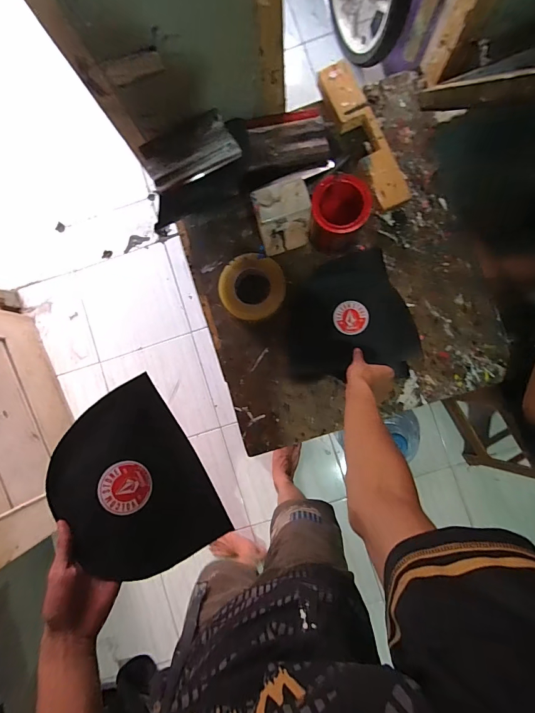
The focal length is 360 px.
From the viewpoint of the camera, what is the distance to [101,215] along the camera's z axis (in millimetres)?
1563

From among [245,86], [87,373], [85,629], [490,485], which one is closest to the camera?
[85,629]

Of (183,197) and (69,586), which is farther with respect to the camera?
(183,197)

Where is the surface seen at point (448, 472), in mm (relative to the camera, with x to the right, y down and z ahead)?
(695, 443, 1397)

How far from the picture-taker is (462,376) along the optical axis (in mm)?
796

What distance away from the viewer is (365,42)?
4.519 feet

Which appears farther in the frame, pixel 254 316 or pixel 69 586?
pixel 254 316

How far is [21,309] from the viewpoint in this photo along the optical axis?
155.0 centimetres

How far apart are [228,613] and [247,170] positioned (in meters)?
0.81

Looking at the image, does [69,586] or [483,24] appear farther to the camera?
[483,24]

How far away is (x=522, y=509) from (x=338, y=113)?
56.97 inches

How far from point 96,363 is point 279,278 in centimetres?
107.1

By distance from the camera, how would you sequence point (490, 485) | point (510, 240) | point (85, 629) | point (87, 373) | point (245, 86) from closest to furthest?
1. point (85, 629)
2. point (245, 86)
3. point (510, 240)
4. point (490, 485)
5. point (87, 373)

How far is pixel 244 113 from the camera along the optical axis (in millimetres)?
775

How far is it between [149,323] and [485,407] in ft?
4.50

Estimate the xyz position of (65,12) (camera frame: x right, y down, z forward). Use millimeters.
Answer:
(-288, -489, 519)

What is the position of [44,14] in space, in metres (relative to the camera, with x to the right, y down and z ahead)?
(-0.311, -0.476, 0.507)

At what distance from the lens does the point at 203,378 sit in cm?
148.6

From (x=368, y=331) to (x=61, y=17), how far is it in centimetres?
73.4

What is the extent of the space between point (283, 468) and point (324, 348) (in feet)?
2.34

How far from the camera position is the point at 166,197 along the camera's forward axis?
2.554ft

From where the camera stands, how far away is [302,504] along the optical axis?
2.910 ft

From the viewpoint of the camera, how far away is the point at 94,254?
61.79 inches
